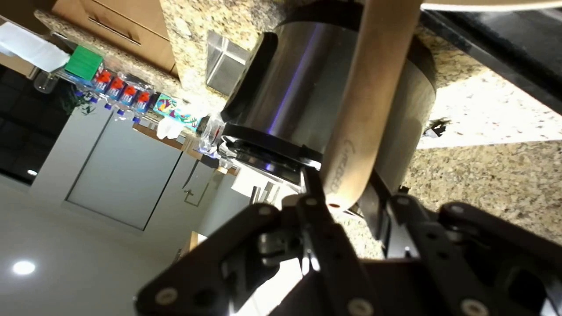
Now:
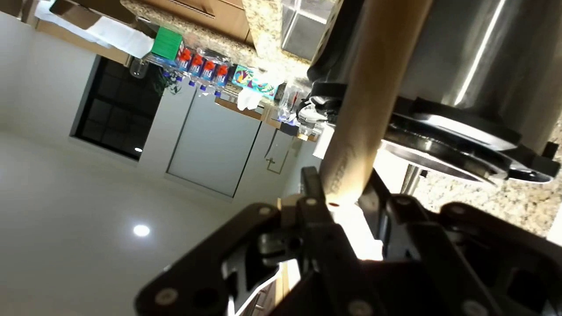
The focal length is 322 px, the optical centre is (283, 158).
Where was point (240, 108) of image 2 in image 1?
[160, 136]
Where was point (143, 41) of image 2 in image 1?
[55, 54]
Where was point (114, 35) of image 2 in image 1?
[19, 43]
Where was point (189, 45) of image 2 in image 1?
[110, 68]
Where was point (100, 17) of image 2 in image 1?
[5, 23]
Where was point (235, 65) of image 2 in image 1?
[158, 93]
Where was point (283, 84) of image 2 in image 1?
[207, 117]
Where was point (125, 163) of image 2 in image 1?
[13, 188]
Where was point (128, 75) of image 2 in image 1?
[31, 89]
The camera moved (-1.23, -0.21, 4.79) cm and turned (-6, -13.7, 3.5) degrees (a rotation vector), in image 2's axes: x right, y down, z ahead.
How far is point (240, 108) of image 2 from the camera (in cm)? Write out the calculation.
Same point in image 1: (160, 136)
Lens distortion: small
Without the rotation = (160, 136) rotated by (6, 13.7, -3.5) degrees = (239, 109)
Disparity in x = 239 - 240 = -1 px, too small to triangulate
Depth by eye ≈ 166.4 cm
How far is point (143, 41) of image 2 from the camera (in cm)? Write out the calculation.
Same point in image 1: (55, 54)
Lens distortion: small
Without the rotation = (55, 54) rotated by (6, 13.7, -3.5) degrees = (144, 42)
Disparity in x = 144 - 143 = 1 px, too small to triangulate
Depth by eye ≈ 420.1 cm
